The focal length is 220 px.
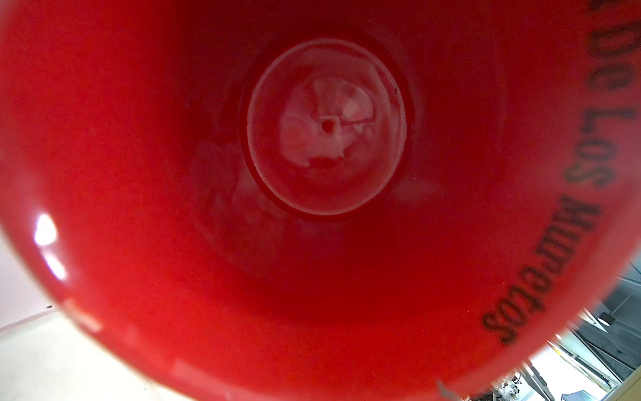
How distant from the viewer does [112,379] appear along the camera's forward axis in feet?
0.885

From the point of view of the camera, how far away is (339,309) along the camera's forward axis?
0.270 ft

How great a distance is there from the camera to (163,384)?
5.2cm

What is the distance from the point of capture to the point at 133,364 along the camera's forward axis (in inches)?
2.01

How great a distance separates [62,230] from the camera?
0.054m

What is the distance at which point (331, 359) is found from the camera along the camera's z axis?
0.219ft

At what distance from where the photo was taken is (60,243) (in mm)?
53

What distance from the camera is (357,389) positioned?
57 mm
